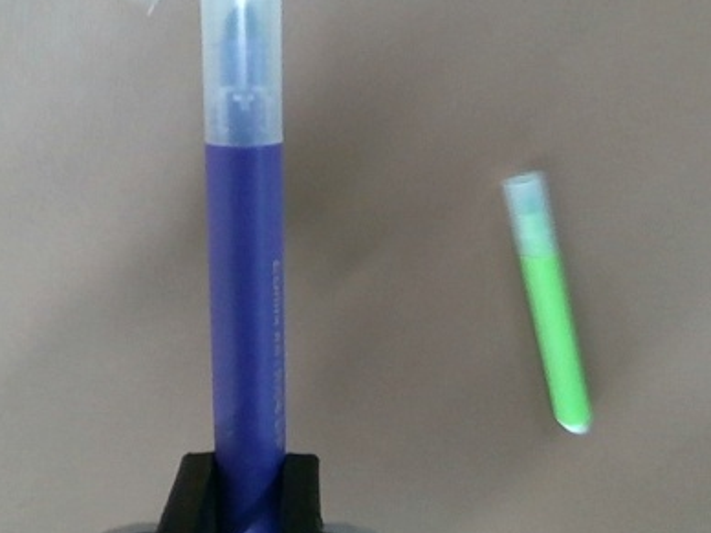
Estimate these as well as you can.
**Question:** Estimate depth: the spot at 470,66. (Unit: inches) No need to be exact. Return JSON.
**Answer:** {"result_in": 11}

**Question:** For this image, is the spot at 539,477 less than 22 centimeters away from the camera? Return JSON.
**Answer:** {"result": false}

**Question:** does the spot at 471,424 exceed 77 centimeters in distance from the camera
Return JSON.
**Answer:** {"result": false}

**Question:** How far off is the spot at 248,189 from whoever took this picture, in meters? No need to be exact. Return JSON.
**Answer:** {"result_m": 0.14}

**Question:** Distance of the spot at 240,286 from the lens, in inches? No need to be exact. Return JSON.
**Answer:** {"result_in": 6}

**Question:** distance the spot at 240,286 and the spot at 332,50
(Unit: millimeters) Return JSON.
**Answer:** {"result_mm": 154}

